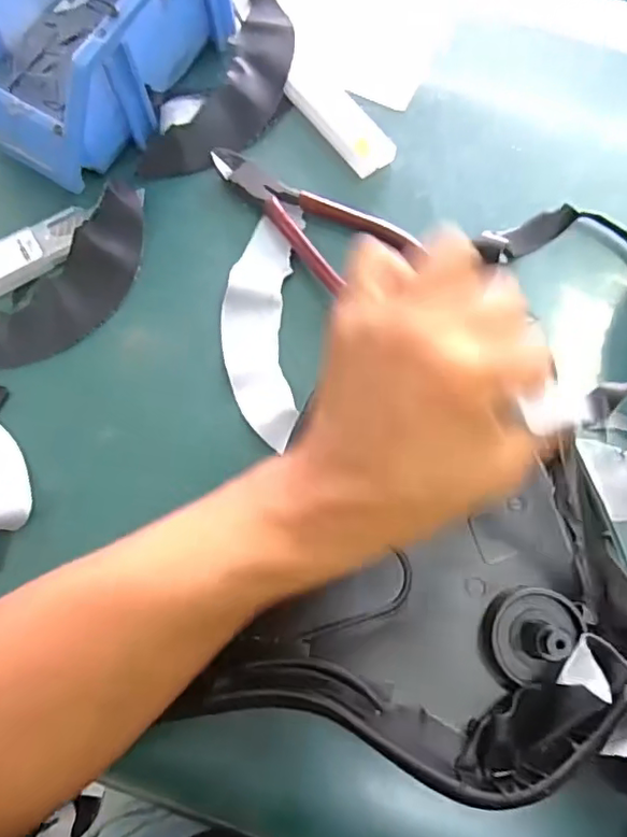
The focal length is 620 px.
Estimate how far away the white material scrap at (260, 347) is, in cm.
34.4
